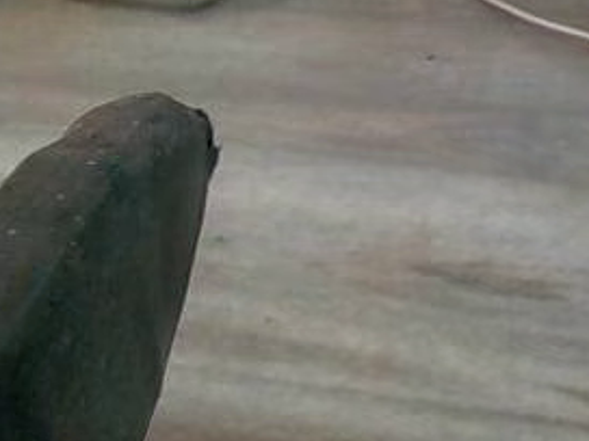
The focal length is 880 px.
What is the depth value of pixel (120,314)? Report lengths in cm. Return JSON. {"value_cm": 8}
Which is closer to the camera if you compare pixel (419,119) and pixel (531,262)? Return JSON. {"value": "pixel (531,262)"}
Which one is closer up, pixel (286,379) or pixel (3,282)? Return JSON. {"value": "pixel (3,282)"}
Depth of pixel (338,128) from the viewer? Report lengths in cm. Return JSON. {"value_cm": 35}
